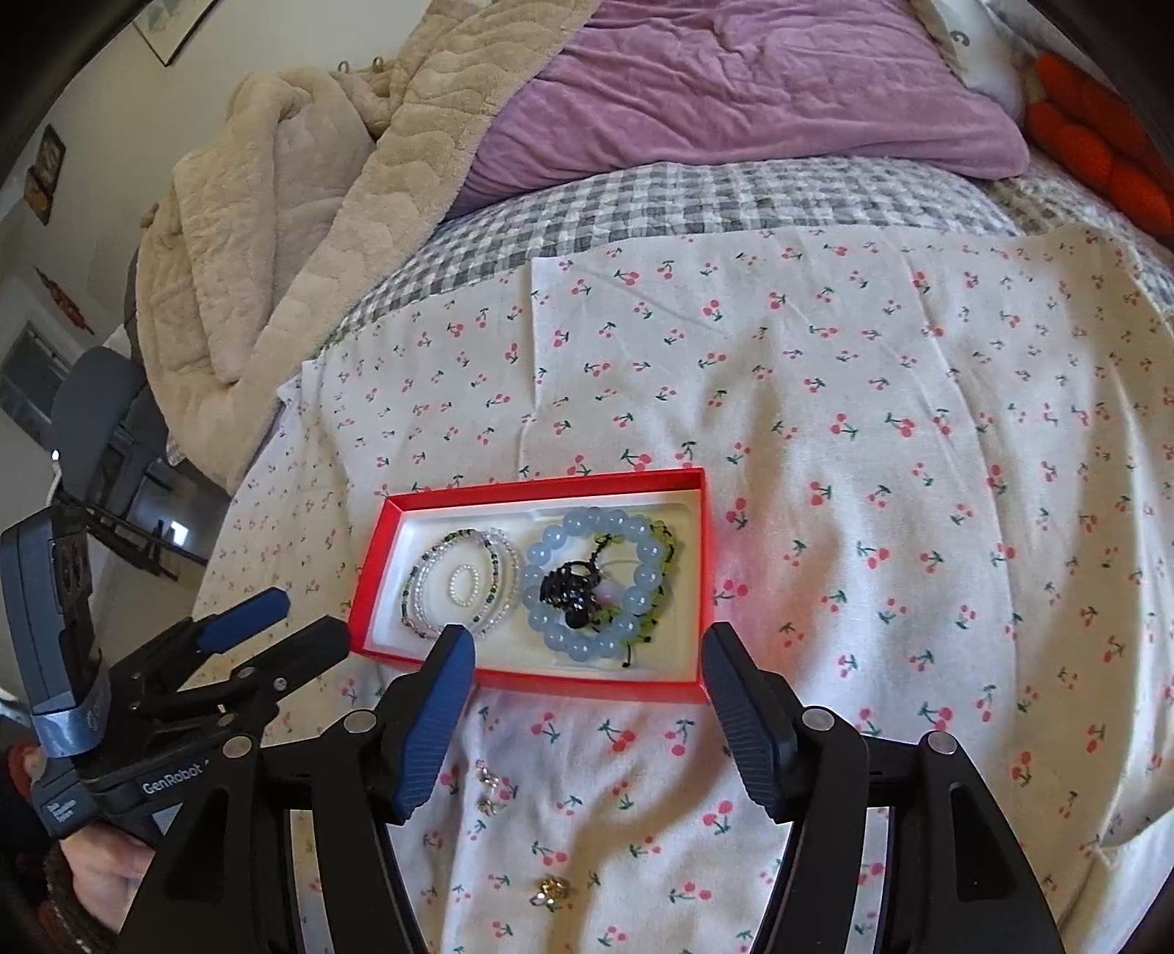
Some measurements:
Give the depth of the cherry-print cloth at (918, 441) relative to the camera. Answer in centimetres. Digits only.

19.4

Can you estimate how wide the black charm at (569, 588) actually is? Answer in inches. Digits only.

1.0

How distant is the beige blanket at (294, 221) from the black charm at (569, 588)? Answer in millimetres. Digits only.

784

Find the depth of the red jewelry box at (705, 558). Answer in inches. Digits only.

6.7

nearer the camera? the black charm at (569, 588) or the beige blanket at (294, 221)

black charm

